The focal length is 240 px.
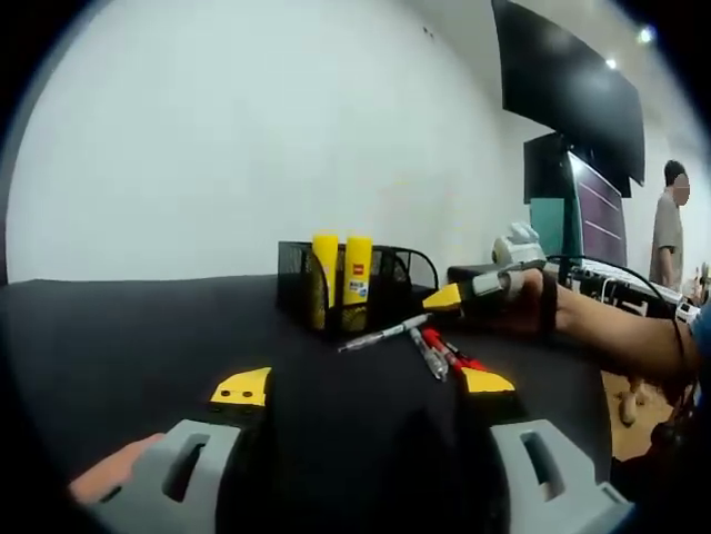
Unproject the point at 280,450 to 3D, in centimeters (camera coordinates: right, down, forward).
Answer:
(-4.3, 9.8, 9.3)

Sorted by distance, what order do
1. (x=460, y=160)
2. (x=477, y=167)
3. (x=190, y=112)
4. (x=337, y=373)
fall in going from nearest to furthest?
(x=337, y=373)
(x=190, y=112)
(x=460, y=160)
(x=477, y=167)

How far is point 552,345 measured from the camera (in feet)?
0.743

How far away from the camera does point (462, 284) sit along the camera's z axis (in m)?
0.266

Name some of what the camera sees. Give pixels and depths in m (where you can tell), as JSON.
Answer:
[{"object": "holder", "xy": [381, 294]}, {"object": "black table", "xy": [122, 334]}, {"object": "loose pens", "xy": [428, 339], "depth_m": 0.250}, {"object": "silver pen", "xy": [412, 323], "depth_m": 0.276}, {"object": "person", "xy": [669, 234]}, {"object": "screens", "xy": [578, 134]}]

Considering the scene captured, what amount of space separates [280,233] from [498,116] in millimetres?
1956

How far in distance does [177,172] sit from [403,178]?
75.3 centimetres

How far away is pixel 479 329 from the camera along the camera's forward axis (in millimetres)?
297

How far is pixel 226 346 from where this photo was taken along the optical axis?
0.197m

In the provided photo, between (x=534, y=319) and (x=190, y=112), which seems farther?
(x=190, y=112)

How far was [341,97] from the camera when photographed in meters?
0.619

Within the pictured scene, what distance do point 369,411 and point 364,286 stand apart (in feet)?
0.504

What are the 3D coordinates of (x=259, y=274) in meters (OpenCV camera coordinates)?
(-0.260, 0.016, 0.565)

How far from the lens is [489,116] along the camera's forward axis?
129.4 centimetres

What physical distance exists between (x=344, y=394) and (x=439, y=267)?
99.6cm

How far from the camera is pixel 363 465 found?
3.55 inches

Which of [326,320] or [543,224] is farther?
[543,224]

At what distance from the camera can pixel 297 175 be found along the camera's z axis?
0.584 m
